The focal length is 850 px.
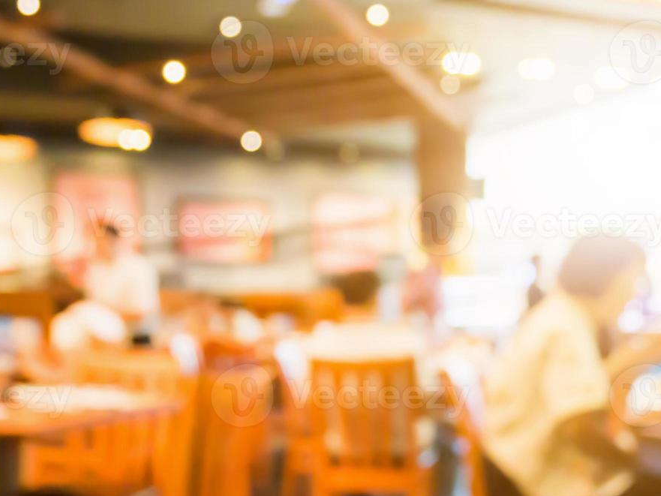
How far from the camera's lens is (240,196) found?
41.3ft

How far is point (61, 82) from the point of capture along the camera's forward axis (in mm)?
9238

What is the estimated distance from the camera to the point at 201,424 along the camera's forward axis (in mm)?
2292

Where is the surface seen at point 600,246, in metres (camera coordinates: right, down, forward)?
(0.81, 0.00, 2.59)

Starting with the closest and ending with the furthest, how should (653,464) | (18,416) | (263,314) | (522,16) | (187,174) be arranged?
1. (18,416)
2. (653,464)
3. (522,16)
4. (263,314)
5. (187,174)

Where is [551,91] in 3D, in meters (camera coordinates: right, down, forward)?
(2.47, -1.75, 9.62)

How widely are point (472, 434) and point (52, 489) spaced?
136 cm

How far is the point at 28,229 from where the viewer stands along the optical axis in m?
10.7

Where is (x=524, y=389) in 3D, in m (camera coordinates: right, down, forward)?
(0.58, 0.42, 2.55)

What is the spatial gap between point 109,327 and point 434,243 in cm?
643

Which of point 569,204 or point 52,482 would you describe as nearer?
point 52,482

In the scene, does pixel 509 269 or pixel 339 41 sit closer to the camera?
pixel 339 41

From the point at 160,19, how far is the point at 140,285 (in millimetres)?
2708

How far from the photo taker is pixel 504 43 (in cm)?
776

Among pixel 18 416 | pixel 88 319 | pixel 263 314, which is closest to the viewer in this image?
pixel 18 416

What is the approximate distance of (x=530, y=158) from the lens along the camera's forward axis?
9147 mm

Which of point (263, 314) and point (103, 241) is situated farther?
point (263, 314)

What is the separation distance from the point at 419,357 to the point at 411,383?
0.39 meters

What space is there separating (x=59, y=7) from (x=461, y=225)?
502 cm

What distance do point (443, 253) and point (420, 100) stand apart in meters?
1.85

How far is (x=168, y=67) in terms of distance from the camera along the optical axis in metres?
7.95

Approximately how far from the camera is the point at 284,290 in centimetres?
1315

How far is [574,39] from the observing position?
739cm
